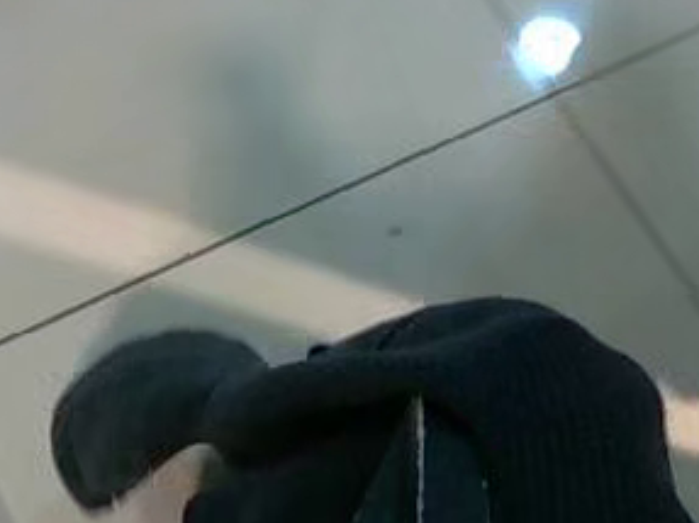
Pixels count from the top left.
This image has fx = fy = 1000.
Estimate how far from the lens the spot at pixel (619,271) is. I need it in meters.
0.912 meters

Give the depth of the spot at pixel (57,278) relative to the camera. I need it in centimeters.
85.2 centimeters

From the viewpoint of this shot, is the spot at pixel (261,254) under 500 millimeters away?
no

